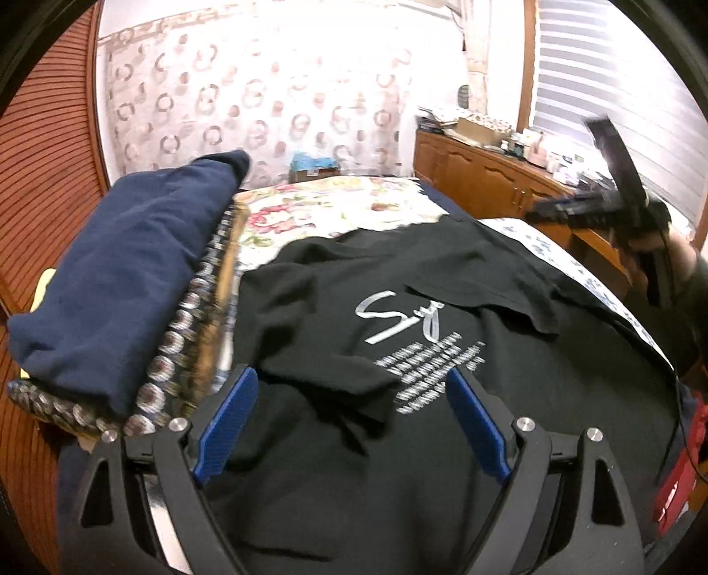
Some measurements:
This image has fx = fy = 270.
> How far apart, point to point, are the folded navy garment near (120, 274) and the black T-shirt near (354, 283)?
21.7 centimeters
> Depth check: is pixel (311, 198) in front of the folded navy garment near (120, 274) from the camera's point of view?
No
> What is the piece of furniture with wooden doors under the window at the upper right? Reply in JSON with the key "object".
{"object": "wooden cabinet"}
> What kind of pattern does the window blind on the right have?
The blind has horizontal stripes.
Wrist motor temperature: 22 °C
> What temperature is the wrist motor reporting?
The wrist motor is reporting 22 °C.
> Checking: how far is the black T-shirt near (354, 283) from my camera right now?
28.0 centimeters
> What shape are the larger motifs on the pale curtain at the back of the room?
The larger motifs on the curtain are rings.
> How far back from the lens is pixel (507, 239)?
35.7 centimeters
